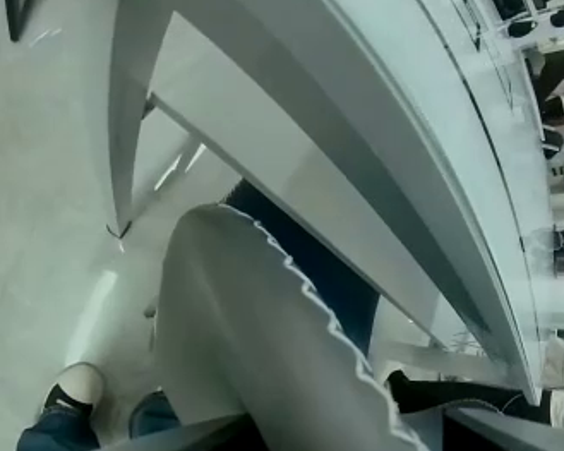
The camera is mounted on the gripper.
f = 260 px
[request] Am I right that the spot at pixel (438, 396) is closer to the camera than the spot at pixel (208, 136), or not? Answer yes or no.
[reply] No.
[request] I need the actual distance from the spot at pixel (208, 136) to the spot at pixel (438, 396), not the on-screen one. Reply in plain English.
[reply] Just about 1247 mm.
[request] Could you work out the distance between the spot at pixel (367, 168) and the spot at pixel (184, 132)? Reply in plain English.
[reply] Looks like 841 mm.
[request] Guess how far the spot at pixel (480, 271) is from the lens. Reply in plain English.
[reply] 91 mm or so.
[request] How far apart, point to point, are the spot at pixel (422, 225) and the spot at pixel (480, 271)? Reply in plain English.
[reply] ~34 mm
